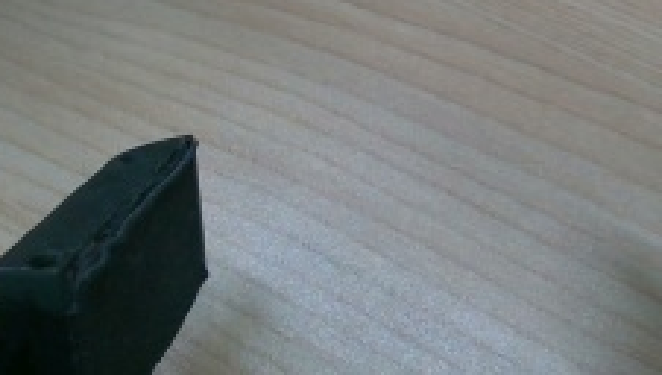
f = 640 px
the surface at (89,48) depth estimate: 14 cm
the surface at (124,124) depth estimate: 13 cm
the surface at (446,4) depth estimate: 14 cm
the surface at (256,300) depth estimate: 11 cm
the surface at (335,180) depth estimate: 12 cm
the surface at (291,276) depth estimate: 12 cm
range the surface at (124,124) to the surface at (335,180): 5 cm
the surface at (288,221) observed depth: 12 cm
